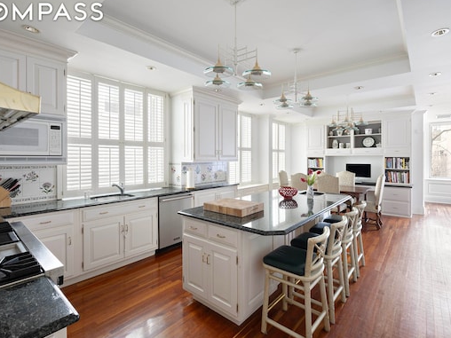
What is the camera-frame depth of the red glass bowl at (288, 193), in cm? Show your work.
Edges: (278, 191), (298, 191)
Actual size across the view ≈ 24.2 cm
Size in the image = 298 - 278 = 20 px
Focal length ≈ 250 px
Distance from the camera = focal length × actual size / size in the image = 250 × 24.2 / 20 = 302.5 cm
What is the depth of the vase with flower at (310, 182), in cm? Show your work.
Edges: (318, 170), (309, 198)
Actual size across the view ≈ 39.7 cm
Size in the image = √((318 - 309)² + (198 - 170)²) = 29 px
Distance from the camera = focal length × actual size / size in the image = 250 × 39.7 / 29 = 342.2 cm
